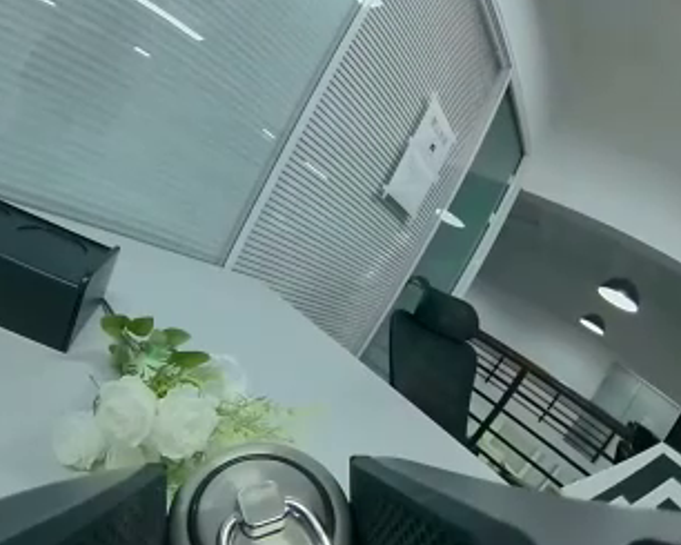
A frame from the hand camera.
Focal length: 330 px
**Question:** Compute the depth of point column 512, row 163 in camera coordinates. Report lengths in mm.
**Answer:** Approximately 2566 millimeters

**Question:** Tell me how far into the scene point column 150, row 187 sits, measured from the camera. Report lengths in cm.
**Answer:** Approximately 71.6 centimeters

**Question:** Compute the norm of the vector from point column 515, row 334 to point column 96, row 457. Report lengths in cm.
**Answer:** Approximately 321.7 centimeters

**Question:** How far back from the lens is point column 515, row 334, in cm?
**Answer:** Approximately 287.0 centimeters

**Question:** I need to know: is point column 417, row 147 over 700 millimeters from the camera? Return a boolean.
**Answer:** True

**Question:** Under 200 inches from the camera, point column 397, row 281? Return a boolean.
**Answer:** True

